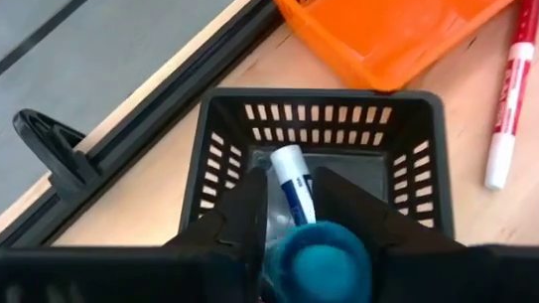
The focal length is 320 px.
Is 4 centimeters more than the distance from the fingertips to the black slotted plastic bin at (370,134)? Reply YES or NO.
NO
Looking at the image, how far left or right of the fingertips is the red marker at (522,49)? Reply in plain English.
Close to 14.2 centimeters right.
to point at the orange bin at (381,4) how must the gripper move in left right and up down
Reply in plain English.
It needs 7.1 centimeters right and 6.0 centimeters up.
